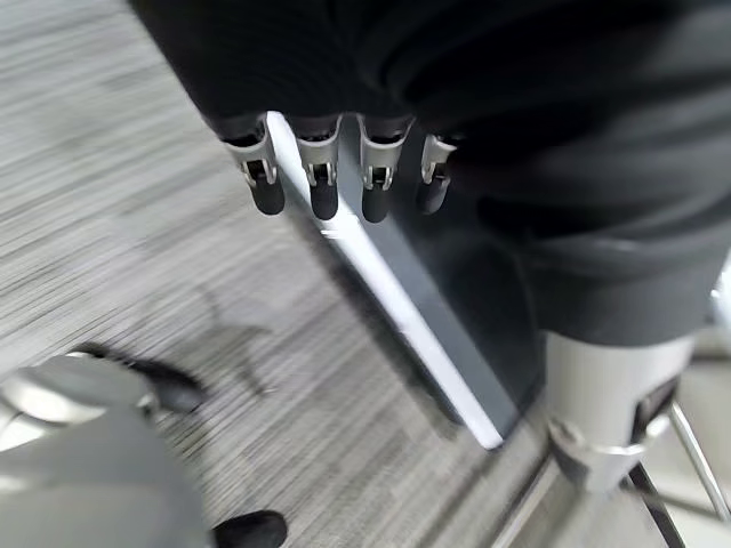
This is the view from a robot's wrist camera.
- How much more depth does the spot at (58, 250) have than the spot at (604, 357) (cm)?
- roughly 44.2 cm
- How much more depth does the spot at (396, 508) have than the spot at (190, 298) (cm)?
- roughly 9.3 cm
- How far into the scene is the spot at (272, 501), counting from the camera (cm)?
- roughly 58.0 cm
